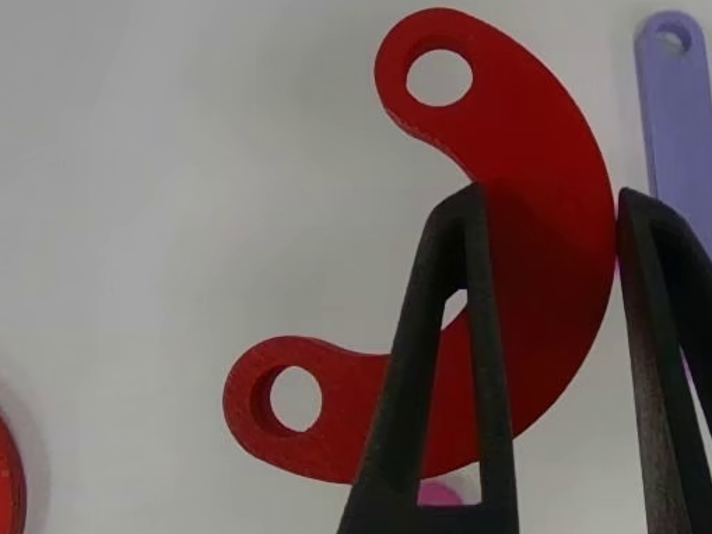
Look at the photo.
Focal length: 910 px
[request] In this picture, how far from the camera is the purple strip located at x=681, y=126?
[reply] 0.227 m
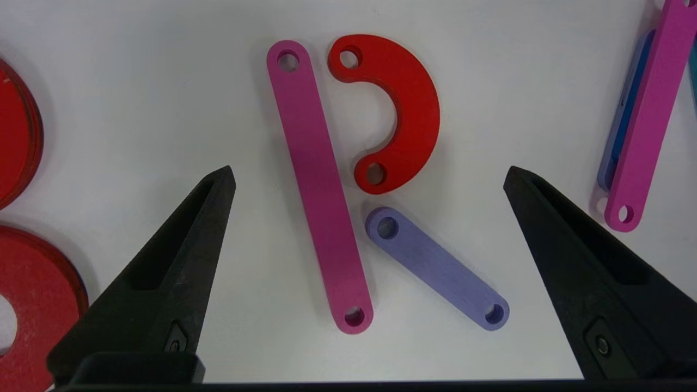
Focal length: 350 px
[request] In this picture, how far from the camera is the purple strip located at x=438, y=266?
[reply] 0.162 m
